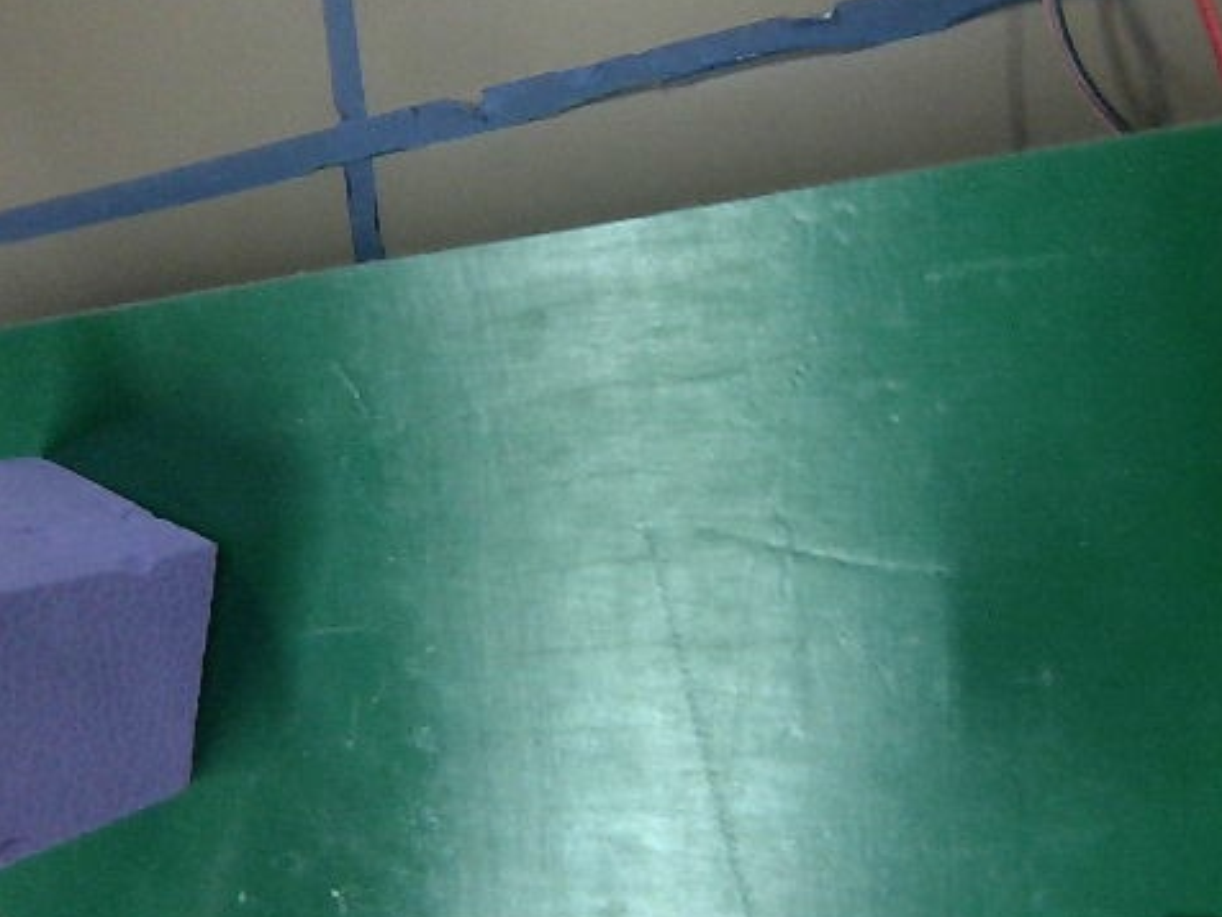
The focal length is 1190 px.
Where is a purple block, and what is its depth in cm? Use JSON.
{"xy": [26, 676], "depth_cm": 22.1}
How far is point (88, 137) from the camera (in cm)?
34.7
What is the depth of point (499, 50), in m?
0.275
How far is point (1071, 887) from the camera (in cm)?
17.0
